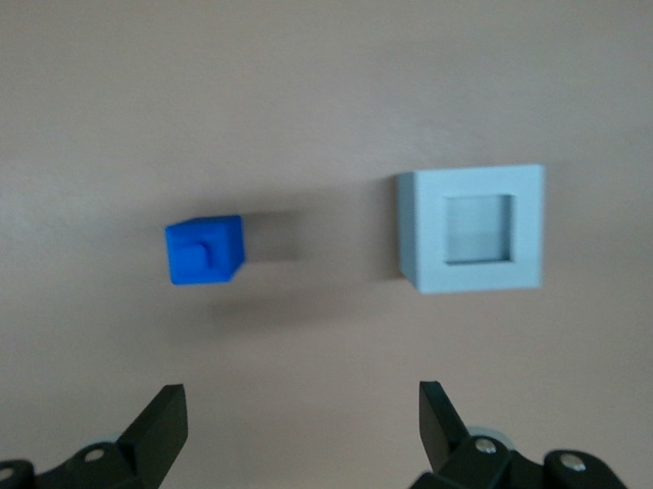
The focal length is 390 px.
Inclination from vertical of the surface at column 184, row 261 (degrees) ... 87°
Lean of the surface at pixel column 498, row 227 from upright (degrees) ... 83°
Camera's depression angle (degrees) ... 81°
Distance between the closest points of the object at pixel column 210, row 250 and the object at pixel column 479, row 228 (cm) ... 13.4 cm
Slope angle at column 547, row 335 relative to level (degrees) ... 0°
